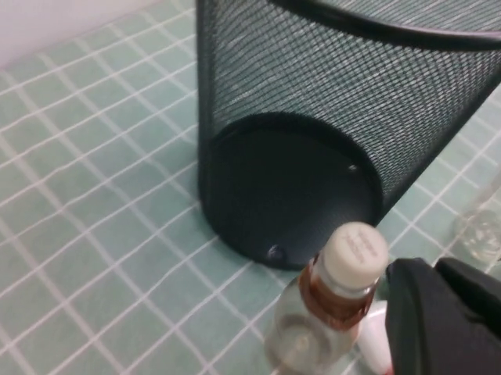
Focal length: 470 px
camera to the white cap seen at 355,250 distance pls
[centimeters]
around 24.5 cm
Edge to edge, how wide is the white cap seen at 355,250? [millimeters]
around 31 mm
